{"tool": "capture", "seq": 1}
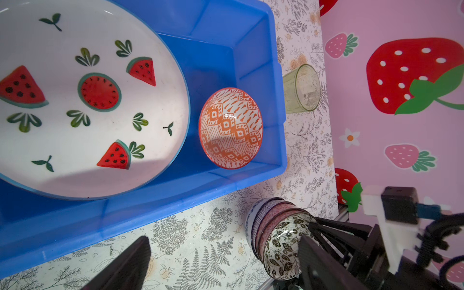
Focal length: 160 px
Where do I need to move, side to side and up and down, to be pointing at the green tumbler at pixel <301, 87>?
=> 145 mm to the right and 53 mm up, then it's aligned.
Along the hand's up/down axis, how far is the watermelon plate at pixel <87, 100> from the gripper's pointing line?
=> The watermelon plate at pixel <87, 100> is 54 mm up.
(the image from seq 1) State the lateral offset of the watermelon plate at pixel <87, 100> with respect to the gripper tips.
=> It comes to 154 mm to the left.
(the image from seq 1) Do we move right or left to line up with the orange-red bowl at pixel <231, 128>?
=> I'm going with right.
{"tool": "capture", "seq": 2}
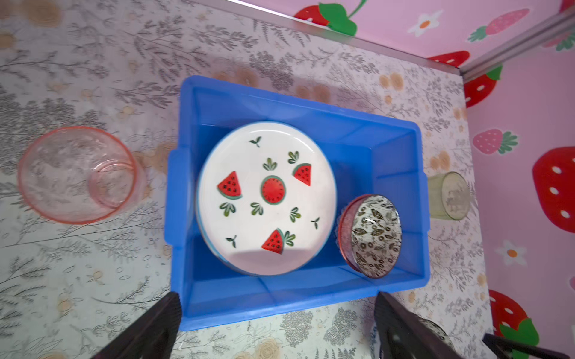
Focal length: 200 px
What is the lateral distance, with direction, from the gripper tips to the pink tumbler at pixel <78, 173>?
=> Maybe 244 mm to the left.
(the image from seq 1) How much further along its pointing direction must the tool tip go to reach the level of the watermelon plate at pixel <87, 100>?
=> Roughly 130 mm ahead of the tips.
